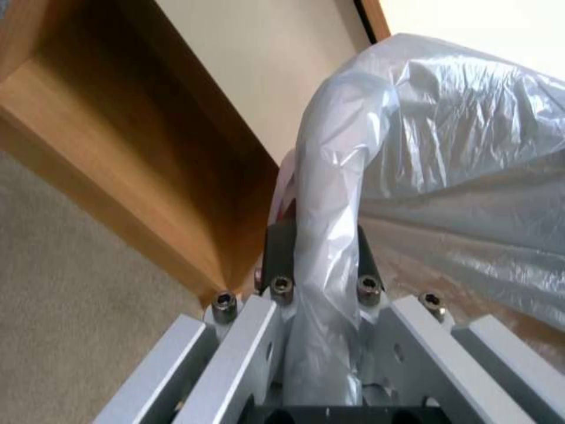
- pixel (242,386) range from camera: 68mm
- pixel (214,378)-to-pixel (67,208) depth gap: 336mm
- shallower of pixel (90,64) and pixel (27,320): pixel (27,320)
- lens-to-pixel (113,232) distance: 445mm
